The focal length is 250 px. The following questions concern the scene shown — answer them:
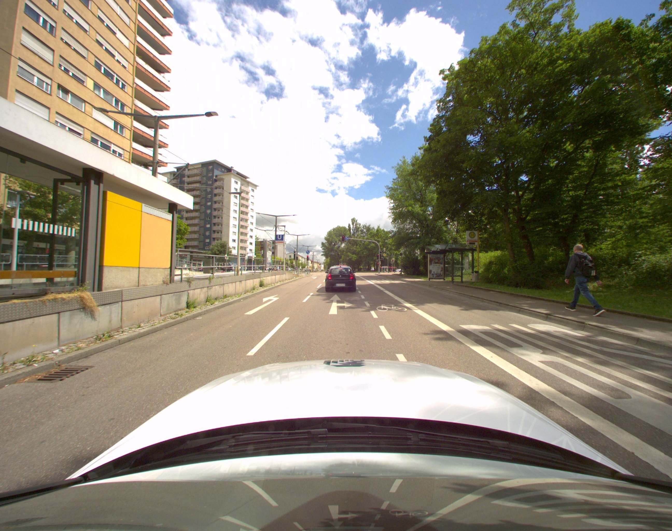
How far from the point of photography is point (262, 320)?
22.4 feet

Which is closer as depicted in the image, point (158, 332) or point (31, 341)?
point (31, 341)

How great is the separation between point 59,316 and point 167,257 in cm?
293

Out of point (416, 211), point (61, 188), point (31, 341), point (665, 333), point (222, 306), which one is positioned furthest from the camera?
point (416, 211)

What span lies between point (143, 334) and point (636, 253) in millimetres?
20096

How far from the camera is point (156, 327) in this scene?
587 centimetres

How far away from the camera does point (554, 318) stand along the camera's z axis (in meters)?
6.49

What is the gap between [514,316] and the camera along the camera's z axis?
7.10 metres

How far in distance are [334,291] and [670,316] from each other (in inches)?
445

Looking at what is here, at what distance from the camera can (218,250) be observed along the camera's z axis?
72908 millimetres

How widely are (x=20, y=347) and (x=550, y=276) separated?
68.9ft

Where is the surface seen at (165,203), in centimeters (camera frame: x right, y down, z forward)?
(-507, -174, 726)

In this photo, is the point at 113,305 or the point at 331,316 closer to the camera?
the point at 113,305

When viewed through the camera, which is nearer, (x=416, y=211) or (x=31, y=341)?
(x=31, y=341)

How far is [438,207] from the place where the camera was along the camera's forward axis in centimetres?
1591

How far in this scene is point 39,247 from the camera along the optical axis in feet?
84.1

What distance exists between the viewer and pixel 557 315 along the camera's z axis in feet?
21.2

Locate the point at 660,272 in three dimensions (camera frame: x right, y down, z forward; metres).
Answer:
(13.62, 0.35, 10.72)

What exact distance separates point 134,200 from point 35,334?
13.7ft

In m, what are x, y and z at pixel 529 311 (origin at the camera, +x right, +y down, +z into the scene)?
(5.52, 1.36, 7.35)

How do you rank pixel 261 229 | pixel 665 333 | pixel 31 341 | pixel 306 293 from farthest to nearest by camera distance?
pixel 261 229
pixel 306 293
pixel 665 333
pixel 31 341

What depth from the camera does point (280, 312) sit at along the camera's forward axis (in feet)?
26.3

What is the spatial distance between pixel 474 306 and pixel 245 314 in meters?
7.69
